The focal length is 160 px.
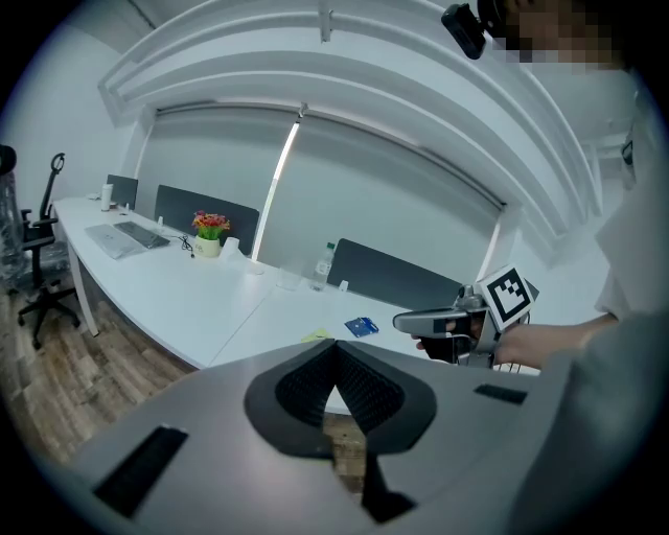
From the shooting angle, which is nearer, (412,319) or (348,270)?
(412,319)

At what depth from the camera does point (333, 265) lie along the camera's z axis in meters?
0.750

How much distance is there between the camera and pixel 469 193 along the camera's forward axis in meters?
0.933

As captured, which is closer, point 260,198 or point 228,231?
point 228,231

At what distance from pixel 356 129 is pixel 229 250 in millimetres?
1066

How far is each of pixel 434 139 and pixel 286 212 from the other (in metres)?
1.079

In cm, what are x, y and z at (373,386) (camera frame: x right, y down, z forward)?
(1.8, 5.7, 6.2)

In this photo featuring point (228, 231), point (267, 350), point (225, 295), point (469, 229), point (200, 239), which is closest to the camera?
point (267, 350)

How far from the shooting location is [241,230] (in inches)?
27.47

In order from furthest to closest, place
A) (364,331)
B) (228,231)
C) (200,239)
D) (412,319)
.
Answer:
(228,231), (200,239), (364,331), (412,319)

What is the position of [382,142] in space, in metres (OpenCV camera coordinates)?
(0.320, -0.809, 0.881)

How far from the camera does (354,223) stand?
3.259 ft

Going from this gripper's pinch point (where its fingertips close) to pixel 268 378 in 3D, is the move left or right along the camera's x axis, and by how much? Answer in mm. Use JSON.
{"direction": "left", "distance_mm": 34}

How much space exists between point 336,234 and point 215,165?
3.419 feet

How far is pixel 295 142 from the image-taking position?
2.893ft

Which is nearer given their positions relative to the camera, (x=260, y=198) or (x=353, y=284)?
(x=353, y=284)

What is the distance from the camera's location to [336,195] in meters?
0.958

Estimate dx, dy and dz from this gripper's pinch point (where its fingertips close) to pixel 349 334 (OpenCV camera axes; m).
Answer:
(0.040, 0.168, 0.351)

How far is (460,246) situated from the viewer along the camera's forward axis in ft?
3.328

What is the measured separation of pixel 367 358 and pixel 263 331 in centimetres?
35.5

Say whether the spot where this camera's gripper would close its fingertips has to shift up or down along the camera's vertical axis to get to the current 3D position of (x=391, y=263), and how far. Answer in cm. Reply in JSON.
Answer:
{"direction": "up", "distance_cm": 5.1}

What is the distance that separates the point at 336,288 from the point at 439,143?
1.131 meters

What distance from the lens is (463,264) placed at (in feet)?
3.423

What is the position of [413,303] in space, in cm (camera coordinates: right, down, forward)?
(43.9, 22.3, 80.7)

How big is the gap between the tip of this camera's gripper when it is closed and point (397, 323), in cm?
14.5

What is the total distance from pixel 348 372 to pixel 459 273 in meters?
1.383

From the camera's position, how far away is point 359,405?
7.0 centimetres
